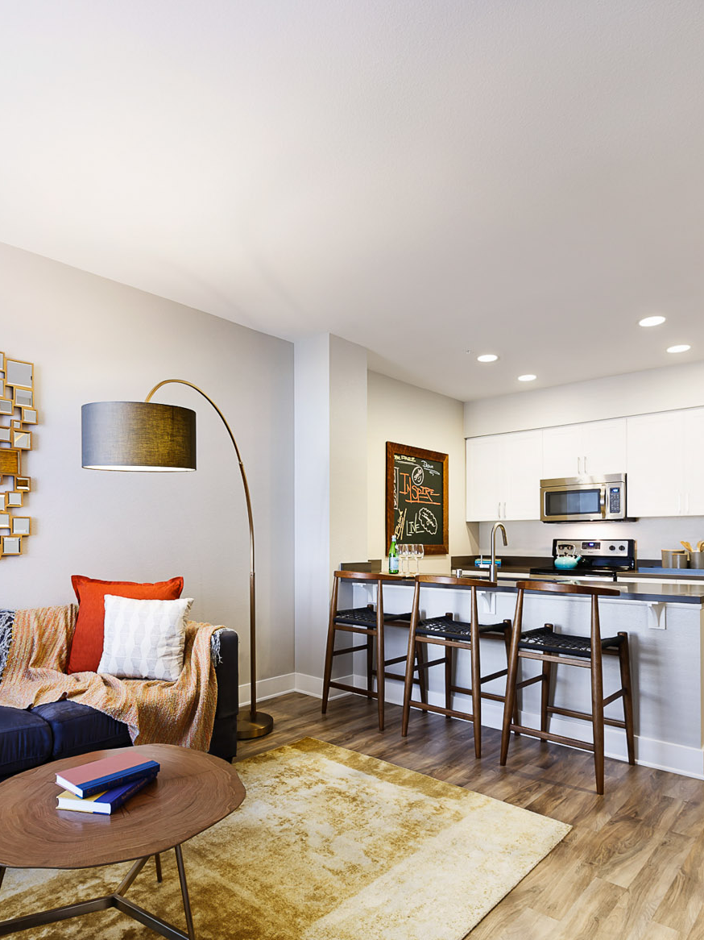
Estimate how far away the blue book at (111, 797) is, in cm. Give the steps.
Edge pixels: (57, 796), (153, 779)
Actual size ≈ 25.6 cm
Apparent size = √((153 - 57)² + (796 - 779)²) = 97 px
Focal length ≈ 600 px
Depth = focal length · actual size / apparent size = 600 · 25.6 / 97 = 158.4 cm
